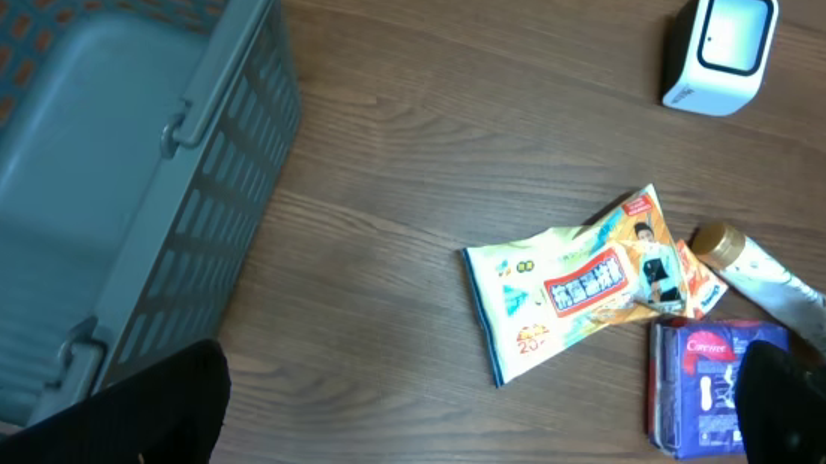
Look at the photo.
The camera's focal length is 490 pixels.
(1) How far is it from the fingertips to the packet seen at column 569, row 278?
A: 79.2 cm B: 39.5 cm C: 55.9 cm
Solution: B
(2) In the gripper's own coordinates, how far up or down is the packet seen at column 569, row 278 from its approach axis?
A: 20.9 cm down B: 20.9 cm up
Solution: A
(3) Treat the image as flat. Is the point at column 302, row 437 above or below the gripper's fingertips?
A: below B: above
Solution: A
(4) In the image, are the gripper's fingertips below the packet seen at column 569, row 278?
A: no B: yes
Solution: B
